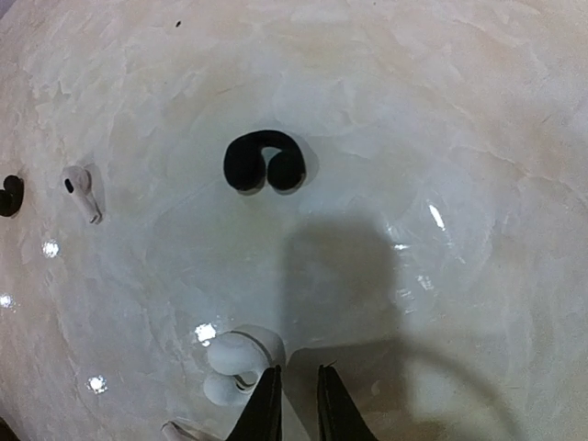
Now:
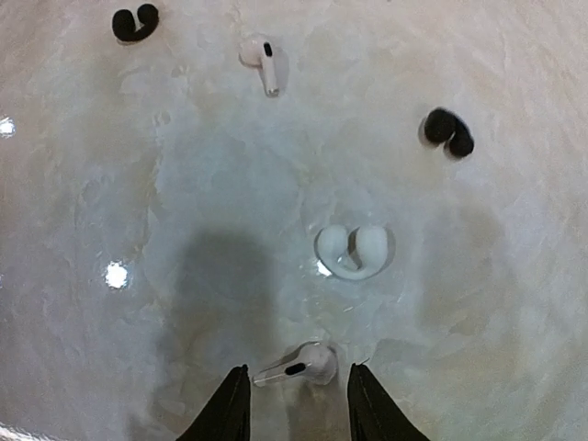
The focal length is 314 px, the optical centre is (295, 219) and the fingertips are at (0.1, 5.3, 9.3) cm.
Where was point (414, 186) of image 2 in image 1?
[247, 256]
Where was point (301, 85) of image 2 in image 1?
[115, 195]
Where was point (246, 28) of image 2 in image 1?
[70, 157]
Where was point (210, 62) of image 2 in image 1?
[57, 208]
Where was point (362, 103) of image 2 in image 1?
[166, 183]
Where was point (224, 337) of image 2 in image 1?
out of view
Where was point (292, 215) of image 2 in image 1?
[146, 336]
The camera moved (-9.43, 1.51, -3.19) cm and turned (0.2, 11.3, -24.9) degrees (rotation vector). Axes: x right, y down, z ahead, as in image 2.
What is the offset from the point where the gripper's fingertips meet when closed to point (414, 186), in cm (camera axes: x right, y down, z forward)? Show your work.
In image 1: (247, 256)
Lens distortion: small
Without the rotation = (247, 256) rotated by (-0.2, -11.3, 24.9) degrees = (170, 220)
Parallax in x = 170 - 414 = -244 px
Pixels from centre = 170 - 295 = -125 px
Depth = (focal length * move right - pixels from centre * move ahead) / parallax = (314 * (-9.43) - (-125) * (-3.19)) / (-244) = (-2961.02 - 398.75) / (-244) = -3359.77 / (-244) = 13.8 cm
Right of the camera ≈ 5.5 cm
Down from the camera ≈ -1.5 cm
From the fingertips = (right, down, depth) - fingertips = (5.5, -1.5, 13.8) - (0.1, 5.3, 9.3) = (5.4, -6.8, 4.5) cm
Between the fingers? no
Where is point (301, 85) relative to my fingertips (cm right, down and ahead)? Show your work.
In image 1: (115, 195)
Lens distortion: too large to triangulate
Depth ≈ 14.0 cm
Right of the camera ≈ 0.3 cm
Down from the camera ≈ -6.3 cm
From the fingertips = (right, down, depth) - fingertips = (0.3, -6.3, 14.0) - (0.1, 5.3, 9.3) = (0.2, -11.6, 4.7) cm
Between the fingers? no
